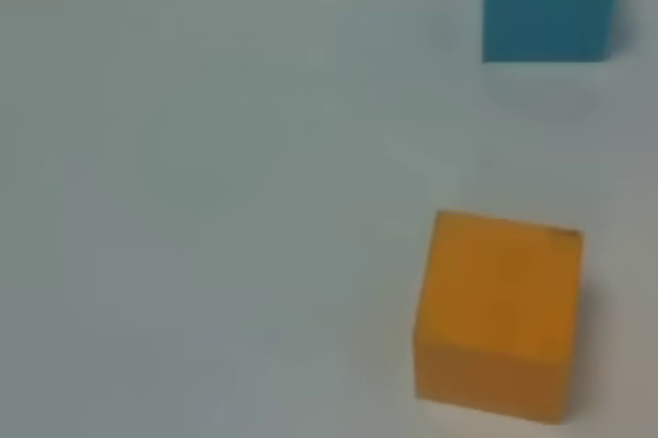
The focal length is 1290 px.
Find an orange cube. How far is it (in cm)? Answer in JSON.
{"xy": [500, 314], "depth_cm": 34.5}
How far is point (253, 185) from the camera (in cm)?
42.8
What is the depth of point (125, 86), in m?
0.46
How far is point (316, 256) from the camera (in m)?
0.41
